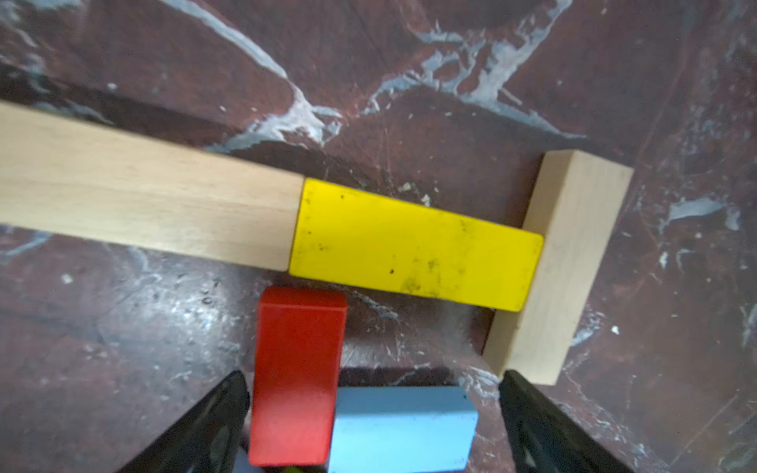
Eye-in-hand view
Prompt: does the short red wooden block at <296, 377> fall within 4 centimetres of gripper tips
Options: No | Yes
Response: Yes

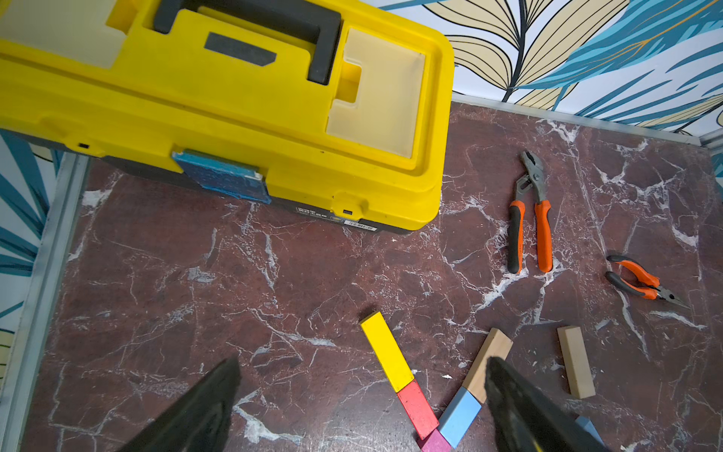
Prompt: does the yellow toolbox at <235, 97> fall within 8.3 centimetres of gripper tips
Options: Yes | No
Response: No

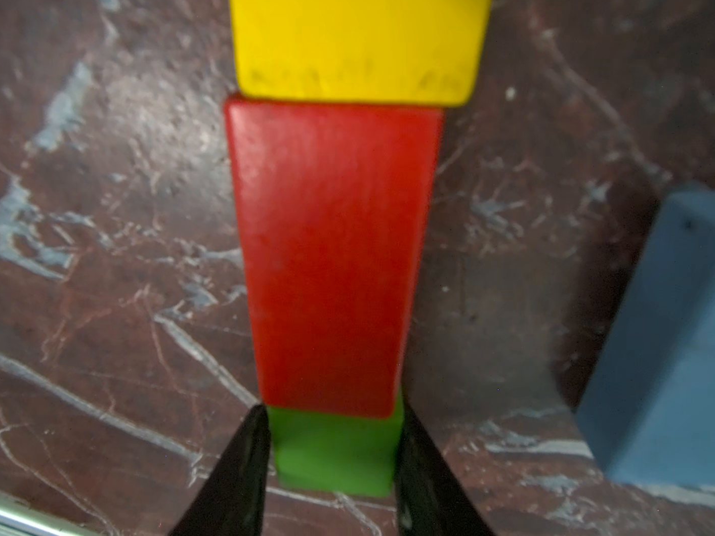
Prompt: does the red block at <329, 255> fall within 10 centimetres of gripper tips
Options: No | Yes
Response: Yes

